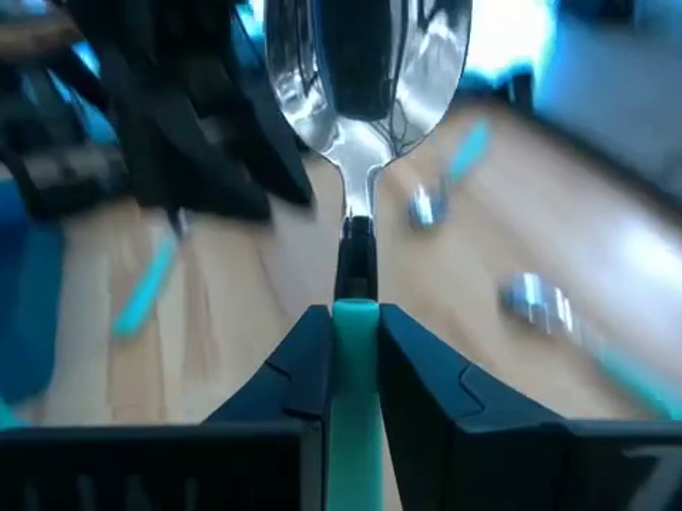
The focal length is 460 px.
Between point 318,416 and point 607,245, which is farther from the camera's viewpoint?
point 607,245

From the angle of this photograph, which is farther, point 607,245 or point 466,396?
point 607,245

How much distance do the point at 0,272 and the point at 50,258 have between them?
0.077 meters

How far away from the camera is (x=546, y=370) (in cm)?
31.8

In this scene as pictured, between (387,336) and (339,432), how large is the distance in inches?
0.97

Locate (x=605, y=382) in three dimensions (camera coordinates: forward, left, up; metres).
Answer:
(0.308, -0.172, -0.082)

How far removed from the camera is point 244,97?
0.755 ft

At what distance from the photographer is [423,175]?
1.674ft

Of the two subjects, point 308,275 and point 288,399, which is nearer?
point 288,399

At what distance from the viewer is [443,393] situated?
0.223 ft

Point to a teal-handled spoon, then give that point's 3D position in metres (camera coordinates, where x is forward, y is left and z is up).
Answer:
(356,84), at (0.105, -0.003, 0.038)

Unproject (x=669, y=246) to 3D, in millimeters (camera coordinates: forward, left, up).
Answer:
(393, -272, 7)

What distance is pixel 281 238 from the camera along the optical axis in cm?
45.2

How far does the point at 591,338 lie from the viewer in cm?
33.5

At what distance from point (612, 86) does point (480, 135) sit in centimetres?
254.9

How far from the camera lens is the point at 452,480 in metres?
0.065

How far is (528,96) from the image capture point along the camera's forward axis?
0.610 metres

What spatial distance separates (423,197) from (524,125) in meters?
0.198
